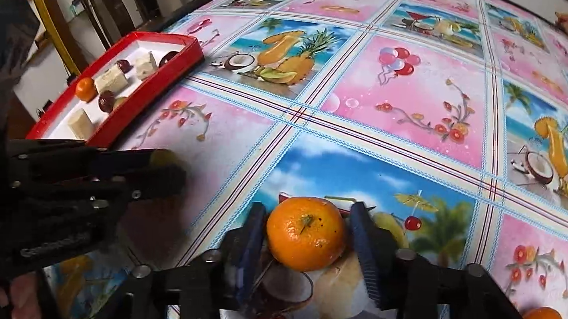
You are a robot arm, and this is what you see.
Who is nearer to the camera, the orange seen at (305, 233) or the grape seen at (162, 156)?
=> The orange.
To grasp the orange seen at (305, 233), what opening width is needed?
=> Around 0.035 metres.
